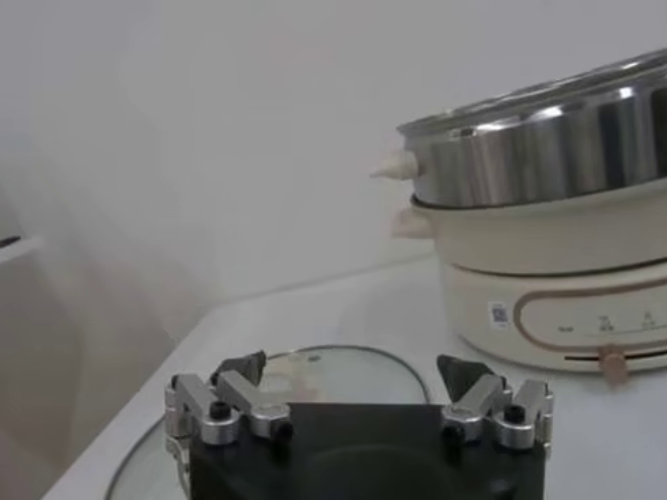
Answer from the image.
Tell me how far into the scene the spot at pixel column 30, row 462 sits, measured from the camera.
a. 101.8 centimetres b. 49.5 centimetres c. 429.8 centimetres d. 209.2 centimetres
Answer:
a
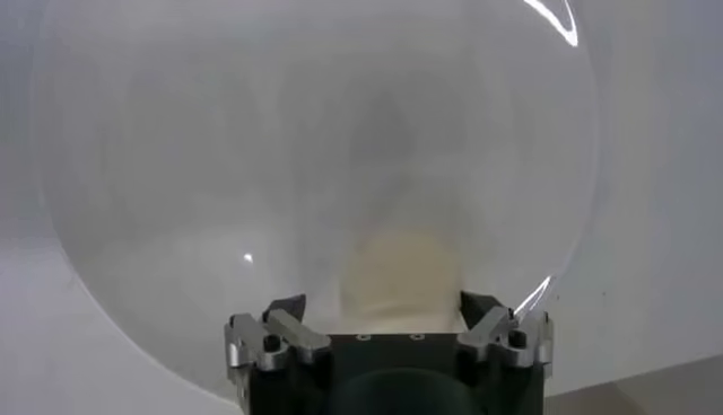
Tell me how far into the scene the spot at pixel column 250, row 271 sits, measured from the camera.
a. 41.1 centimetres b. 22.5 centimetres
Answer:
b
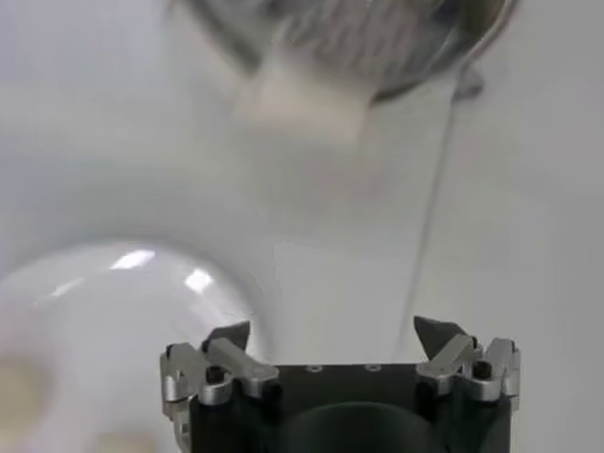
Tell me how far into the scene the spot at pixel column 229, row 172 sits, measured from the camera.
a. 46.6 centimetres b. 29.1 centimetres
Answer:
a
